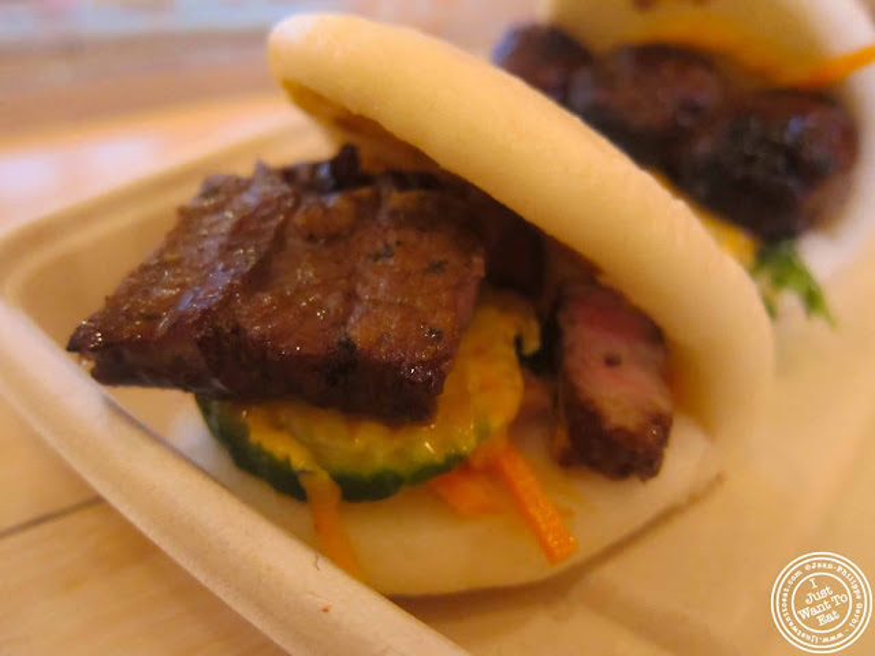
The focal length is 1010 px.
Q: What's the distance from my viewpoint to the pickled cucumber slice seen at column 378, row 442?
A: Approximately 0.152 m
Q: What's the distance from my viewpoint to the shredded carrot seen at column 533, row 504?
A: Approximately 0.158 m
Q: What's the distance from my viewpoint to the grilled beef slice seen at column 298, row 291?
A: Approximately 0.149 m
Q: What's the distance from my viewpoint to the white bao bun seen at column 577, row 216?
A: Approximately 0.140 m
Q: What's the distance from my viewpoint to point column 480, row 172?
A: Approximately 0.139 m
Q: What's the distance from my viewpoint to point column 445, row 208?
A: Approximately 0.162 m
